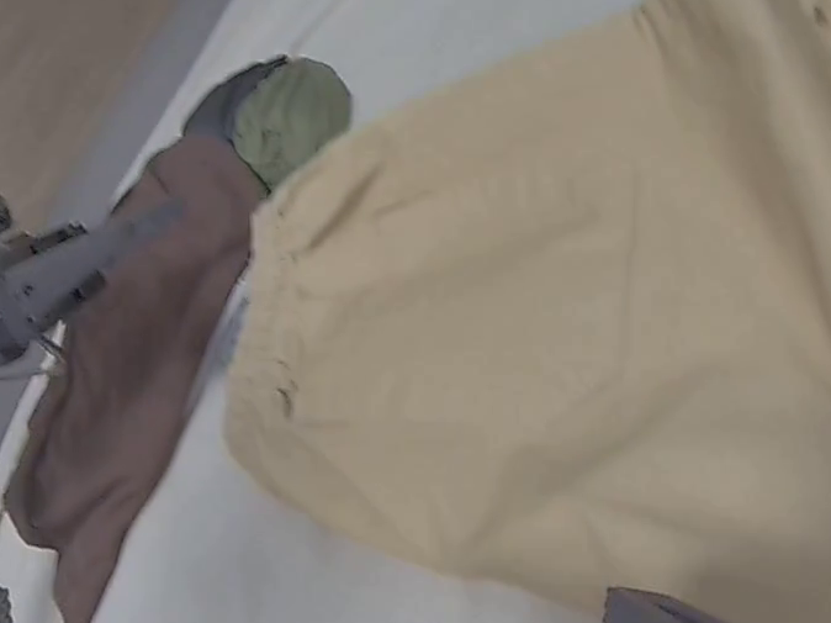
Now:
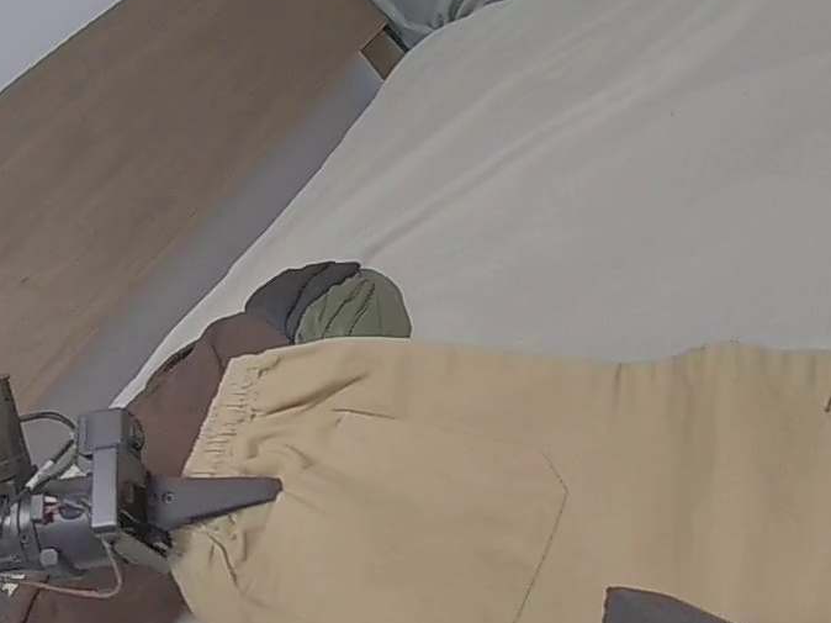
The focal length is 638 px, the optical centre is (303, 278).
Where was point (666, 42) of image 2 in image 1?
out of view
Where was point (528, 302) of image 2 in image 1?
[465, 25]
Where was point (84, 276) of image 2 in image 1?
[16, 163]
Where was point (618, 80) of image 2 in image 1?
out of view
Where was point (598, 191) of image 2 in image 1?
out of view
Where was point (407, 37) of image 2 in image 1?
out of view
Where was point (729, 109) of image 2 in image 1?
out of view
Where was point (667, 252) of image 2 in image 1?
out of view
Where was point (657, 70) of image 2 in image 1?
out of view
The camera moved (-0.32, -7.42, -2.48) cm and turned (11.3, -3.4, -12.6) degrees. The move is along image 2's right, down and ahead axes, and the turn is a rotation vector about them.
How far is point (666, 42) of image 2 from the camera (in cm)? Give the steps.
In image 1: out of view, so can't triangulate
Estimated depth ≈ 57.2 cm
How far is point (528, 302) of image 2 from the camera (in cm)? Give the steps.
In image 1: (465, 25)
Lens distortion: too large to triangulate
Estimated depth ≈ 44.0 cm
